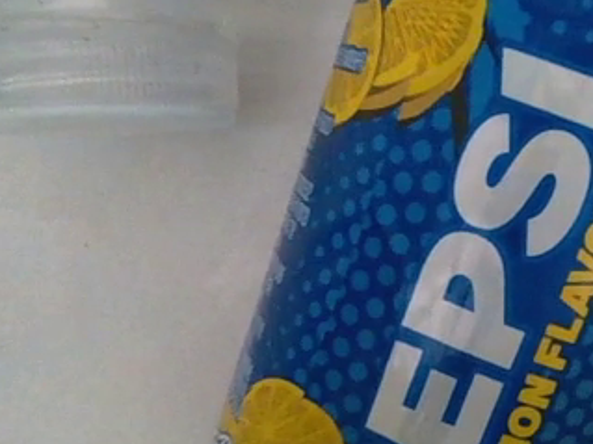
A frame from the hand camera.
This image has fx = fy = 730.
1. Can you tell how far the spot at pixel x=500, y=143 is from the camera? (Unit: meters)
0.068 meters.
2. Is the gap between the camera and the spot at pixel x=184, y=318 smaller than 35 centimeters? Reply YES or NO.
YES.
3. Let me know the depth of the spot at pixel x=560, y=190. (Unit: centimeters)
6.6 centimeters.
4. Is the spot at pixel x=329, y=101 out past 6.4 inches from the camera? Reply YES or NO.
NO.
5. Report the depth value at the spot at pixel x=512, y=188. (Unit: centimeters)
6.8 centimeters.
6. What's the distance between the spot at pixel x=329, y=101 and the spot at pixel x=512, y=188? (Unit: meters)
0.028 meters.
